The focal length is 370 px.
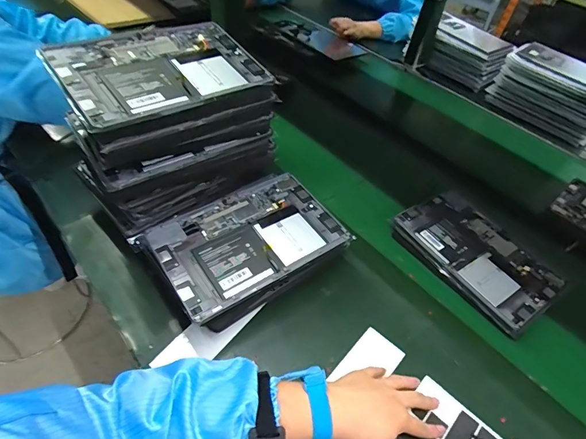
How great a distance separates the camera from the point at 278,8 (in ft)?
4.37

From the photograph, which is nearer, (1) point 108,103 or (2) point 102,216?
(1) point 108,103

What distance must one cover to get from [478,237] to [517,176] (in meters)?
0.59

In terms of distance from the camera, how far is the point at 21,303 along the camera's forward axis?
1.22m

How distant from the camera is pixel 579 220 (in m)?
0.72

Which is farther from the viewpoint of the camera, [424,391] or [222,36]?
[222,36]

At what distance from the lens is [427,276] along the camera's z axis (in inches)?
23.71

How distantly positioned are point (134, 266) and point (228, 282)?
206 millimetres

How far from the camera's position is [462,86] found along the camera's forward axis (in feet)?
3.62

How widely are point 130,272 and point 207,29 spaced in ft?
1.31

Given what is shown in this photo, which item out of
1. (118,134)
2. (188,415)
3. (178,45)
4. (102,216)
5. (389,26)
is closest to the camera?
(188,415)

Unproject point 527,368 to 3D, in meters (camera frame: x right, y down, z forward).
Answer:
(0.326, 0.207, 0.520)

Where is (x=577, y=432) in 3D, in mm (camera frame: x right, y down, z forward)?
(358, 268, 469)

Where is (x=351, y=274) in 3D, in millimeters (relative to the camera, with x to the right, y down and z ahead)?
(93, 87, 588)

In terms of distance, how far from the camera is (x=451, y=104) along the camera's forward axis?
3.747 feet

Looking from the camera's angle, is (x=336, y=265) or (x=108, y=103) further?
(x=336, y=265)

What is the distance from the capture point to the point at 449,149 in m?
1.26

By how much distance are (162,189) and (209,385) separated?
28.0cm

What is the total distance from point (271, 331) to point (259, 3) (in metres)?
1.20

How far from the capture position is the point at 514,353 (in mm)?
531

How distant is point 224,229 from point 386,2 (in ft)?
4.28

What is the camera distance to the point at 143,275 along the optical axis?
0.59 m

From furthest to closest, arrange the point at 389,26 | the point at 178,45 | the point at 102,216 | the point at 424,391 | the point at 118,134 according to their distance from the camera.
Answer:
the point at 389,26, the point at 102,216, the point at 178,45, the point at 424,391, the point at 118,134
